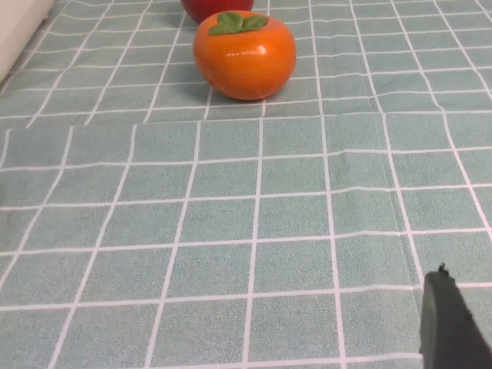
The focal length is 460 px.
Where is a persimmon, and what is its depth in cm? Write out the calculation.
Location: (244, 54)
Edges: (193, 55), (295, 55)
Apparent size = 295 - 193 = 102 px
Actual size ≈ 8.2 cm
Depth = focal length * actual size / apparent size = 460 * 8.2 / 102 = 37.0 cm
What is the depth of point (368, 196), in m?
0.313
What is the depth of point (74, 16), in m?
0.547
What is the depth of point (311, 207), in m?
0.307
